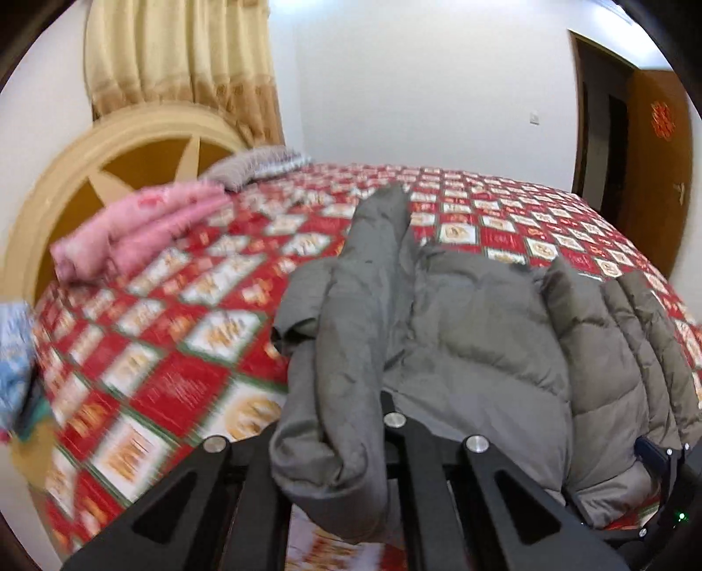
| the pink folded blanket located at column 134, row 225 / the grey pillow located at column 254, row 164 distance | 82.0 centimetres |
| true distance the red patterned cover located at column 184, row 342 to pixel column 531, row 377 | 35.8 centimetres |
| farther target (pixel column 398, row 129, the pink folded blanket located at column 134, row 225) | pixel column 398, row 129 |
| distant one of the red patterned cover located at column 184, row 342, the grey pillow located at column 254, row 164 | the grey pillow |
| direct distance pixel column 271, row 130–pixel column 431, row 443 | 199.5 centimetres |
| depth at pixel column 271, row 130 | 155.7 centimetres |
| true distance pixel column 299, row 142 to pixel column 164, row 403 | 241.3 centimetres |
